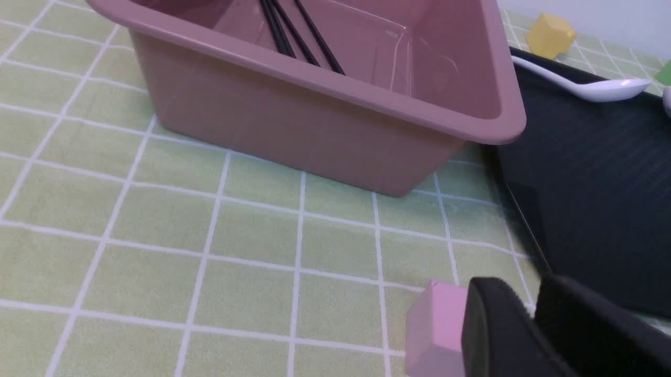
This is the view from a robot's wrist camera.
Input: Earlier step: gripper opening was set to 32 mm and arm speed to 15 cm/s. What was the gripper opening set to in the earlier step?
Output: The gripper opening was set to 32 mm.
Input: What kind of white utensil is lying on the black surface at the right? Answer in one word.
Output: Spoon
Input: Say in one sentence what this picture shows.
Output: A mauve bin and a black tray-like object sit on a green tiled surface, with a few small colored blocks nearby.
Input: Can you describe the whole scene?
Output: A mauve bin with thin dark sticks inside stands on a surface of pale green tiles with light grout lines. To its right is a flat black object with a white utensil on it, and yellow and green blocks are near the top right corner. A pink block sits at the bottom beside dark gripper fingers.
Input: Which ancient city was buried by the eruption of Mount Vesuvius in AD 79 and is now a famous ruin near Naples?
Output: Pompeii
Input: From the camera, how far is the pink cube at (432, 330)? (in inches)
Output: 8.8 inches
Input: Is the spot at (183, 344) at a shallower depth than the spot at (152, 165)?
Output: Yep
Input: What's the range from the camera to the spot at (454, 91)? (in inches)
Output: 12.8 inches
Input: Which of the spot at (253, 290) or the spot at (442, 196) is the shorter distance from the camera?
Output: The spot at (253, 290)
